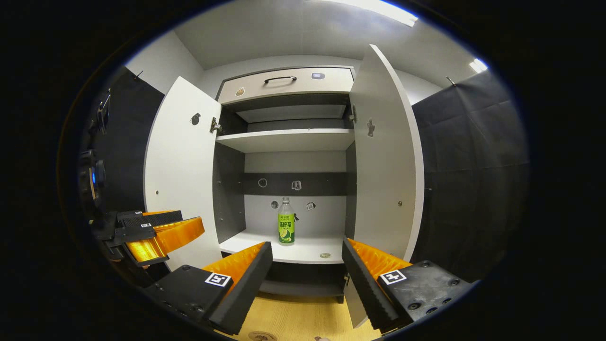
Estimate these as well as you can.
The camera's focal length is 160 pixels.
Query: Which is the more distant of the small disc at (x=325, y=255) and the spot at (x=409, y=136)?
Result: The small disc at (x=325, y=255).
Query: I need to know which of the spot at (x=394, y=124) and the spot at (x=246, y=180) is farther from the camera.
Result: The spot at (x=246, y=180).
Query: I need to know: is the spot at (x=244, y=127) nearer the camera than the spot at (x=223, y=159) is?
Result: No.
Query: Which is further into the scene, the spot at (x=209, y=239) or the spot at (x=262, y=114)?
Result: The spot at (x=262, y=114).
Query: What's the distance between the small disc at (x=325, y=255) and the spot at (x=409, y=136)? (Unit: centimeters)
Result: ~46.3cm.
